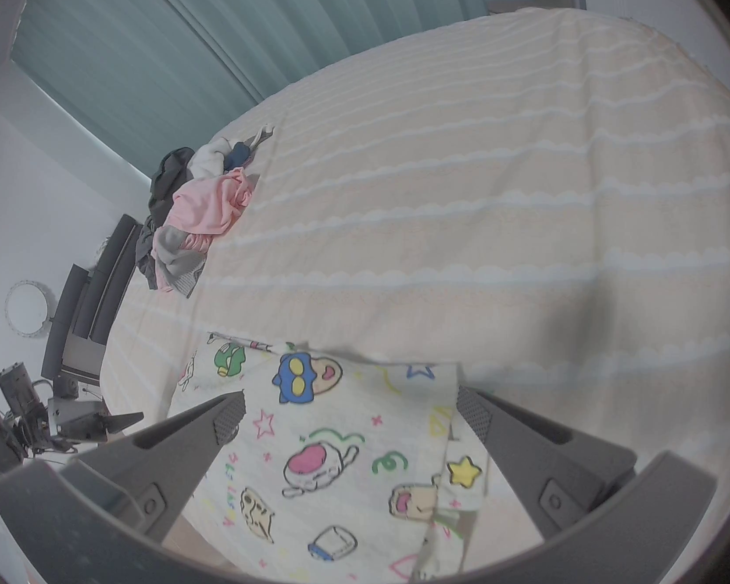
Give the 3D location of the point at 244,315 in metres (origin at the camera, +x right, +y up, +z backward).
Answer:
(-0.157, -0.032, -0.272)

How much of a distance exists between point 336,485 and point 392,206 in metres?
0.257

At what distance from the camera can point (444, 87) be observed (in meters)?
0.306

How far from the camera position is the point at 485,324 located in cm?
16.5

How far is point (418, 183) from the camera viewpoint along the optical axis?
9.56 inches

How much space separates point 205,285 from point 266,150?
15.03 inches

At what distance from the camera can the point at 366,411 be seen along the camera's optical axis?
147mm

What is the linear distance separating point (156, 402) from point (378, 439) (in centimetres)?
42.8

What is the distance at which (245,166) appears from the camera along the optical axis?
1.653 ft

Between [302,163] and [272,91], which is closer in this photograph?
[302,163]

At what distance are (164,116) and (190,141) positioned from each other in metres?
0.292

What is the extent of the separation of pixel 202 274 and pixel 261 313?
0.218m

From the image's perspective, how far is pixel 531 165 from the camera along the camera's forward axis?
0.192 metres

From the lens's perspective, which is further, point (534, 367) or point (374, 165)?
point (374, 165)

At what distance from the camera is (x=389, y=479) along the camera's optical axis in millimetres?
122

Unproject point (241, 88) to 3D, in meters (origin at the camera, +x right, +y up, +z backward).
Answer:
(-0.730, 1.246, -0.956)

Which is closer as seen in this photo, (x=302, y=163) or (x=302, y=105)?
(x=302, y=163)

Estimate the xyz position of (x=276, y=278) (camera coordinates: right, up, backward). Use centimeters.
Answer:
(-11.2, 1.7, -27.3)

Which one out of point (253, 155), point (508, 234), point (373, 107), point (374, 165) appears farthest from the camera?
point (253, 155)

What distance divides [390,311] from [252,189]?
0.403 metres

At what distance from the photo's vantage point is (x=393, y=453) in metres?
0.132

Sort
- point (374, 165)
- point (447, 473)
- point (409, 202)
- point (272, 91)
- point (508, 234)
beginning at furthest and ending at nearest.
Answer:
point (272, 91)
point (374, 165)
point (409, 202)
point (508, 234)
point (447, 473)

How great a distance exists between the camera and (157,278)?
366 mm
